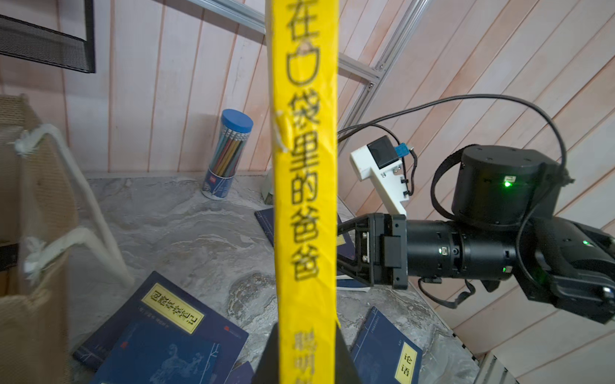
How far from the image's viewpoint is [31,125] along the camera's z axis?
0.853ft

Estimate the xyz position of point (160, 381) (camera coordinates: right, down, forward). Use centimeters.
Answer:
(-18.2, 22.1, 30.7)

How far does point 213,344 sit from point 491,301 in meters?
0.682

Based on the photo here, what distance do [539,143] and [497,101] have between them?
13.0 centimetres

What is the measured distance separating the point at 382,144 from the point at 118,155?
56.9 centimetres

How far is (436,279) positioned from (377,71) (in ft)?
2.283

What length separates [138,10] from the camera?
0.418 meters

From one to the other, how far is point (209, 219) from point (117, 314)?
0.232 metres

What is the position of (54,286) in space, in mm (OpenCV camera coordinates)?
(-179, 62, 174)

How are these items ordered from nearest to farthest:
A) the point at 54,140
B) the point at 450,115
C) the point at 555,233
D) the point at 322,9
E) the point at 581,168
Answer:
1. the point at 322,9
2. the point at 555,233
3. the point at 54,140
4. the point at 581,168
5. the point at 450,115

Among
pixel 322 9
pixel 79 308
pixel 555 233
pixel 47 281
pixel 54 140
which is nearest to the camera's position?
pixel 322 9

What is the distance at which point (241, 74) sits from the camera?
59.0 cm

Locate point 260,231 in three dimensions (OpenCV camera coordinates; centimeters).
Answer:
(-11.3, 8.8, 59.5)

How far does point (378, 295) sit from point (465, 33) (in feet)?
2.222

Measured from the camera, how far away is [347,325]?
1.685 feet

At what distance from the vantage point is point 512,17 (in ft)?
1.933

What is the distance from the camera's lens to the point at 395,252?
227mm

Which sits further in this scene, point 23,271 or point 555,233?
point 555,233

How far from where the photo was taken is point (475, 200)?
0.750 feet

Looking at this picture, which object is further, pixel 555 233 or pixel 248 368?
pixel 248 368

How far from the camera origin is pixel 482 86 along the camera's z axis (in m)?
0.637

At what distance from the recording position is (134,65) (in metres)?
0.462

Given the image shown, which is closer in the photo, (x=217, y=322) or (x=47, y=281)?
(x=47, y=281)
